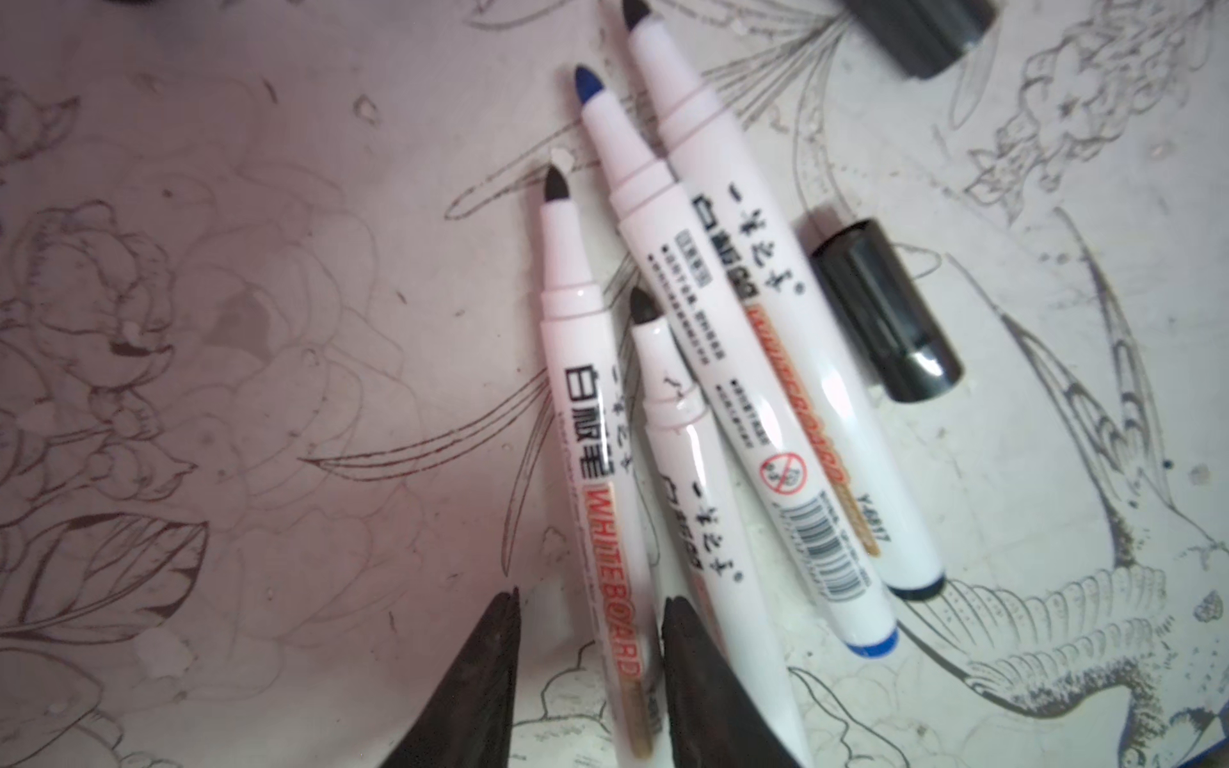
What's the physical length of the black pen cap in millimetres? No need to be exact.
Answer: 37 mm.
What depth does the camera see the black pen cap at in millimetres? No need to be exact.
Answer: 84 mm.
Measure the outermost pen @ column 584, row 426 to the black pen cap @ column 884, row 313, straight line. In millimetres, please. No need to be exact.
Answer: 62 mm.
